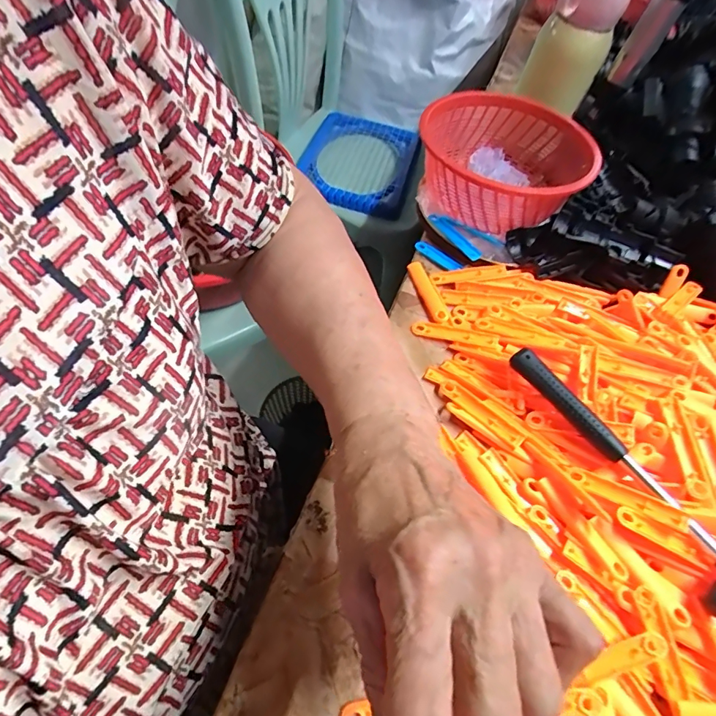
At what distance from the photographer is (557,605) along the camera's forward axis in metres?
0.18

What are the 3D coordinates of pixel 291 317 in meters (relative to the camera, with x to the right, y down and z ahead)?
(-0.043, -0.026, 0.290)

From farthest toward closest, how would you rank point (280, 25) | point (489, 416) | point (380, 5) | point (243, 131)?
point (380, 5), point (280, 25), point (489, 416), point (243, 131)

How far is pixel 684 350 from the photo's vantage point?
36.4 cm

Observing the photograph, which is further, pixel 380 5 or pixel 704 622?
pixel 380 5

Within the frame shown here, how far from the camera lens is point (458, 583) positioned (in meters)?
0.16

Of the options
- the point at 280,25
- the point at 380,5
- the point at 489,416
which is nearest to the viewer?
the point at 489,416

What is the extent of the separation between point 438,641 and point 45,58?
0.24 meters

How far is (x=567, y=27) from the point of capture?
0.48 meters

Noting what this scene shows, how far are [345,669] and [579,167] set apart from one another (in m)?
0.51

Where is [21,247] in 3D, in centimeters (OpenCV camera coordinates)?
(-12.2, -4.0, 16.4)

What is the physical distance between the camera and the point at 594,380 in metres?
0.36

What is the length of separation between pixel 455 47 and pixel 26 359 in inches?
45.09

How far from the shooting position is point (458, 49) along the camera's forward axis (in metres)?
1.02

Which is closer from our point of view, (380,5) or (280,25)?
(280,25)

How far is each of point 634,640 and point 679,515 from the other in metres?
0.08

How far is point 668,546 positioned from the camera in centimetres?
29.5

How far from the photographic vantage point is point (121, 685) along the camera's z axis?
0.757ft

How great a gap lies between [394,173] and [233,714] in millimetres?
1057

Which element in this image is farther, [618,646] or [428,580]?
[618,646]

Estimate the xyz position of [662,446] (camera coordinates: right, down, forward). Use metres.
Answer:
(0.224, 0.065, 0.331)

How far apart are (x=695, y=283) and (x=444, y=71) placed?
2.806ft

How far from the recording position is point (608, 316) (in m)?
0.41
